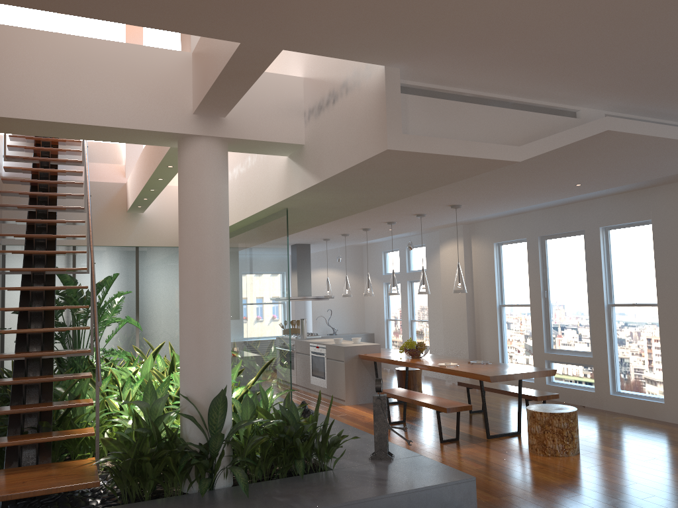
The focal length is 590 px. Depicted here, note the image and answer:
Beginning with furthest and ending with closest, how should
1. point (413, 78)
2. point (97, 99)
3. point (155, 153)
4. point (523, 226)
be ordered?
point (523, 226), point (155, 153), point (97, 99), point (413, 78)

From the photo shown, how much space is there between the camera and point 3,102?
10.8 feet

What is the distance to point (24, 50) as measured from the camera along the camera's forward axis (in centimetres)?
334

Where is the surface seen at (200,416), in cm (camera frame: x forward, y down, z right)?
(359, 99, -85)

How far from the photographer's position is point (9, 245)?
7.08 m

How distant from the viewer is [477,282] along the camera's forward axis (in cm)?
977

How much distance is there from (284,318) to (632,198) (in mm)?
4773

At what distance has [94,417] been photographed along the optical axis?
4.31 metres

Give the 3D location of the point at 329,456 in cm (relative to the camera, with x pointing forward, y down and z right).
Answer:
(388, 134, -6)

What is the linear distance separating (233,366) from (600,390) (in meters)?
4.69

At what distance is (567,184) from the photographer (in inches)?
218

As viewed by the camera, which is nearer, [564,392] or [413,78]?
[413,78]

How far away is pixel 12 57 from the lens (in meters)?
3.31

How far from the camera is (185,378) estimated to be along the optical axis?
367cm

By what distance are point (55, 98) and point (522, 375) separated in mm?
4841

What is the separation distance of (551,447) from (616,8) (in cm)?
414

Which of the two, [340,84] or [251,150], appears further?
[251,150]

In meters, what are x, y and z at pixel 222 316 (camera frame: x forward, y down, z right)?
(3.74, 0.40, -0.74)

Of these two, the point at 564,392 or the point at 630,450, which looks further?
the point at 564,392

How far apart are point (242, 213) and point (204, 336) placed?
1.98 metres

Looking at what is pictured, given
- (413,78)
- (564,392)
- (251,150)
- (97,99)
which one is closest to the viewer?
(413,78)

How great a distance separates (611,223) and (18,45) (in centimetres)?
669

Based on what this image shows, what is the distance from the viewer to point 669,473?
482cm
